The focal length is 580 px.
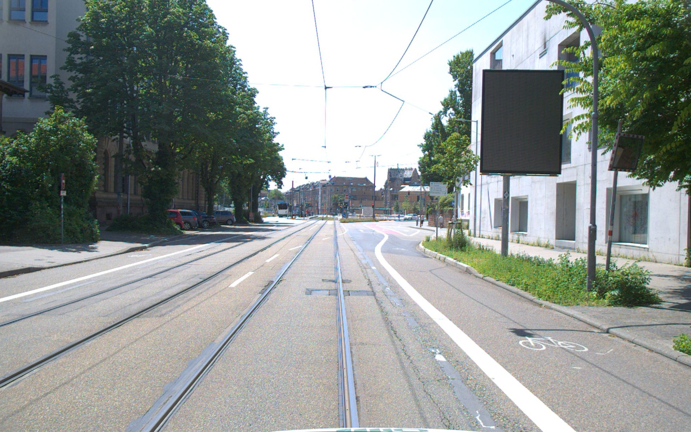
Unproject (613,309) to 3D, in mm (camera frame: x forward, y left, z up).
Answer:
(10008, -4521, -1597)

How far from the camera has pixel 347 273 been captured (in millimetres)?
15294

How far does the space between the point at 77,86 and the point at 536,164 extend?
27.9 meters

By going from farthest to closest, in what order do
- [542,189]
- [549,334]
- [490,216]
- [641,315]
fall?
[490,216] > [542,189] > [641,315] > [549,334]

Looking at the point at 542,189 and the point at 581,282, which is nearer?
the point at 581,282

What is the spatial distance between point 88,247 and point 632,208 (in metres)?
21.5

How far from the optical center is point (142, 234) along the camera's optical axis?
1364 inches

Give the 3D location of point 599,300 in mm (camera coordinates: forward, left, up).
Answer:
(10916, -4659, -1573)

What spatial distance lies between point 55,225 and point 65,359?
19.9 metres

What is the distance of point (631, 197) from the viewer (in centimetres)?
2284

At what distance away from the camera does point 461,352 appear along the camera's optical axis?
671cm

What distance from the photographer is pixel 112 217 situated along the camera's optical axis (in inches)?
1718

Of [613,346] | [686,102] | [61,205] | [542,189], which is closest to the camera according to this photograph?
[613,346]

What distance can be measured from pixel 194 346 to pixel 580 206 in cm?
2272

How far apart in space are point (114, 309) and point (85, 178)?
19.1m

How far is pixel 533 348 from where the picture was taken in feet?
23.5

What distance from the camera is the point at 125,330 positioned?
7468 millimetres

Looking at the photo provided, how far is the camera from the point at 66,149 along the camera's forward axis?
24515 mm

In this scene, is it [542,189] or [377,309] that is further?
[542,189]

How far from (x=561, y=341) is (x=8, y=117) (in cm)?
3798

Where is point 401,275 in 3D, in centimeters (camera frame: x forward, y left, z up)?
(1533, -133, -158)

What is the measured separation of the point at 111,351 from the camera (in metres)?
6.35

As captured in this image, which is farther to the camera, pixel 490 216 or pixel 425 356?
pixel 490 216
